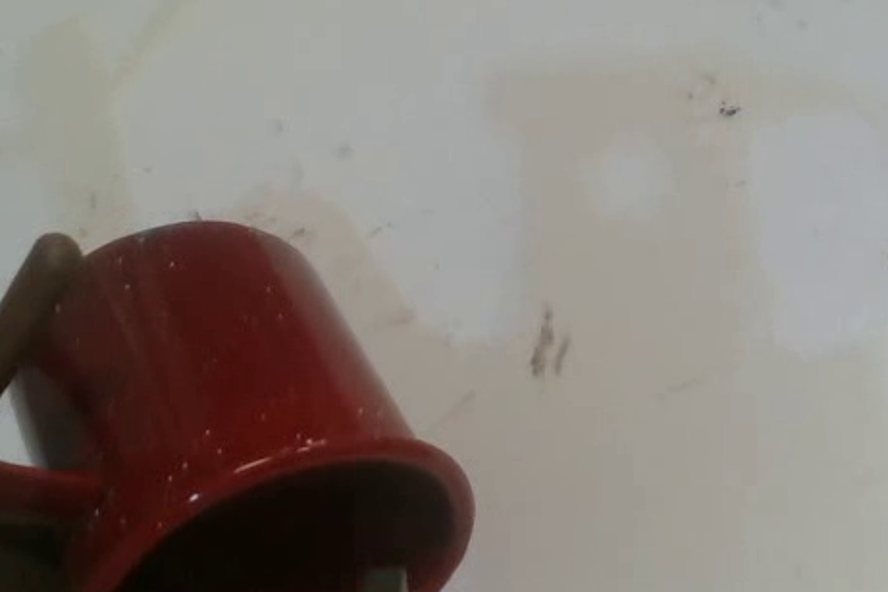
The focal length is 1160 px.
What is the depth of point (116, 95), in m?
0.479
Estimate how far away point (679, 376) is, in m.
0.365
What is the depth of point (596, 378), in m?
0.372
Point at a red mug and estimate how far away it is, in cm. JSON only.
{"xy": [232, 461], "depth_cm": 24.0}
